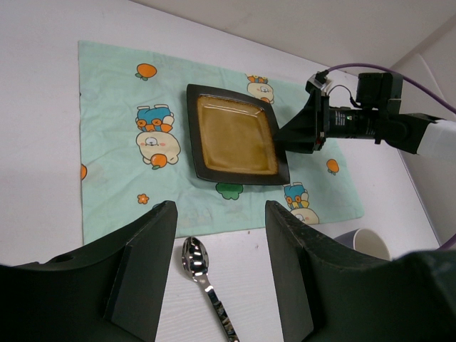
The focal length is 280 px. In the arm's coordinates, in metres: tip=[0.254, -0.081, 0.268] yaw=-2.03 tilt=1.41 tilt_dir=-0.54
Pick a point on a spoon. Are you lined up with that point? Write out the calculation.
Spoon: pixel (195, 258)
Going straight down, the gripper lands at: (135, 276)
Gap right in the picture: about 0.073 m
Gap up in the picture: about 0.025 m
Picture right, in the arm's axes = (cos(yaw), sin(yaw)) = (cos(-2.03), sin(-2.03)) = (-0.443, -0.896)
Picture up, in the arm's axes = (-sin(yaw), cos(yaw)) = (0.896, -0.443)
Move = gap right * picture right + gap up * picture up = 0.073 * (-0.443, -0.896) + 0.025 * (0.896, -0.443) = (-0.010, -0.076) m
Target = tip + move = (0.254, -0.081) + (-0.010, -0.076) = (0.244, -0.157) m
Distance to move = sqrt((-0.010)^2 + (-0.076)^2) = 0.077 m
Lined up (within 0.02 m)? 0.077 >= 0.02, so no
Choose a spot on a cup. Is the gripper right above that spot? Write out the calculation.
Cup: pixel (363, 240)
Going straight down, the gripper lands at: (135, 276)
Gap right in the picture: about 0.345 m
Gap up in the picture: about 0.067 m
Picture right, in the arm's axes = (cos(yaw), sin(yaw)) = (cos(-2.03), sin(-2.03)) = (-0.443, -0.896)
Picture up, in the arm's axes = (-sin(yaw), cos(yaw)) = (0.896, -0.443)
Move = gap right * picture right + gap up * picture up = 0.345 * (-0.443, -0.896) + 0.067 * (0.896, -0.443) = (-0.093, -0.339) m
Target = tip + move = (0.254, -0.081) + (-0.093, -0.339) = (0.161, -0.420) m
Distance to move = sqrt((-0.093)^2 + (-0.339)^2) = 0.352 m
Lined up (within 0.02 m)? 0.352 >= 0.02, so no
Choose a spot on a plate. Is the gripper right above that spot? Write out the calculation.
Plate: pixel (233, 126)
Going straight down, the gripper lands at: (135, 276)
Gap right in the picture: about 0.140 m
Gap up in the picture: about 0.285 m
Picture right, in the arm's axes = (cos(yaw), sin(yaw)) = (cos(-2.03), sin(-2.03)) = (-0.443, -0.896)
Picture up, in the arm's axes = (-sin(yaw), cos(yaw)) = (0.896, -0.443)
Move = gap right * picture right + gap up * picture up = 0.140 * (-0.443, -0.896) + 0.285 * (0.896, -0.443) = (0.193, -0.252) m
Target = tip + move = (0.254, -0.081) + (0.193, -0.252) = (0.447, -0.333) m
Distance to move = sqrt(0.193^2 + (-0.252)^2) = 0.317 m
Lined up (within 0.02 m)? 0.317 >= 0.02, so no
